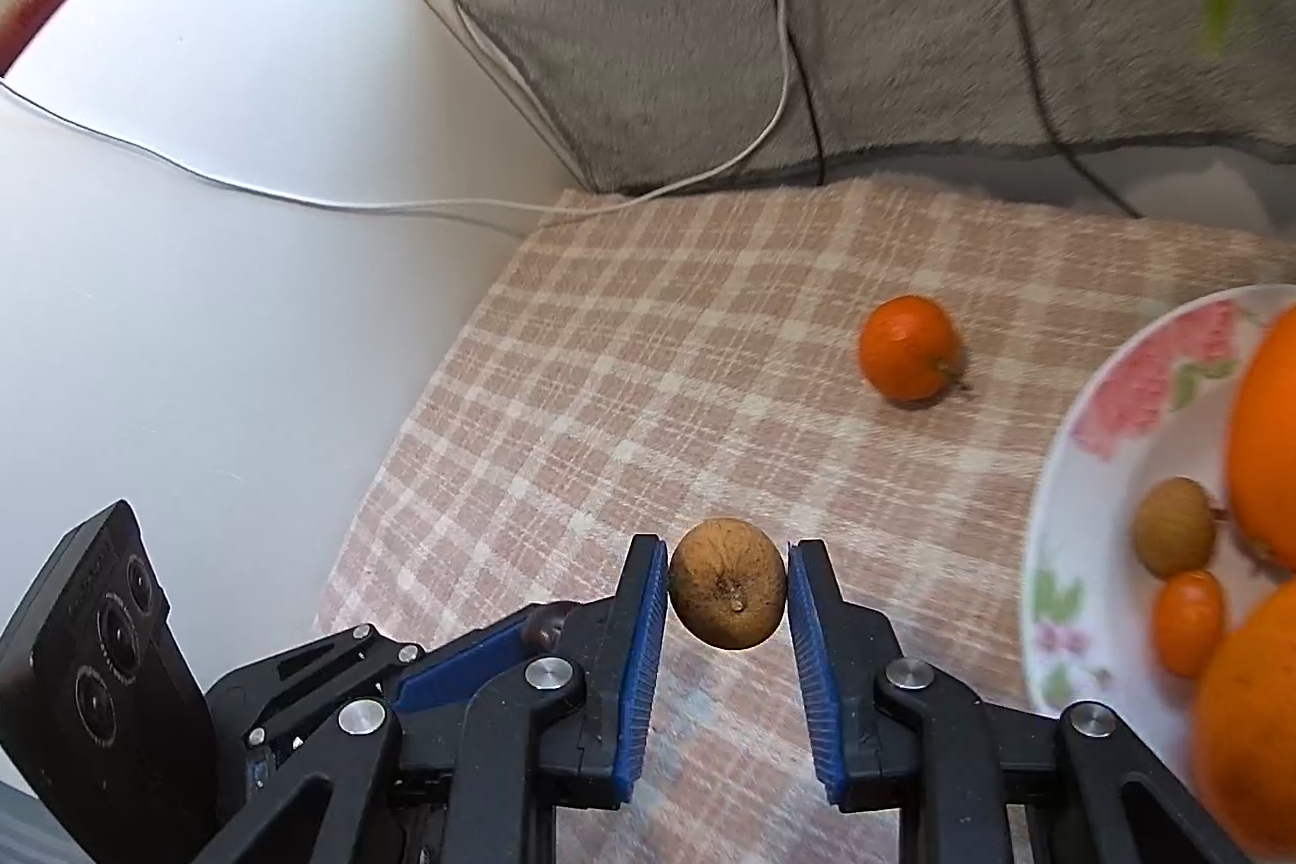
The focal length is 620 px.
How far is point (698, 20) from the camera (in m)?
0.266
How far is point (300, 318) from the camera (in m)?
0.322
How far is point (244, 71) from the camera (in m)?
0.249
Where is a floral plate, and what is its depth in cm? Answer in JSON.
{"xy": [1146, 421], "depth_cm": 15.2}
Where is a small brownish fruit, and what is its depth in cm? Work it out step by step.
Pixel: (729, 583)
Edge pixels: (728, 518), (728, 649)
Span in the image = 649 - 518 = 131 px
Real span ≈ 2.8 cm
Depth = focal length × real span / span in the image = 620 × 2.8 / 131 = 13.3 cm
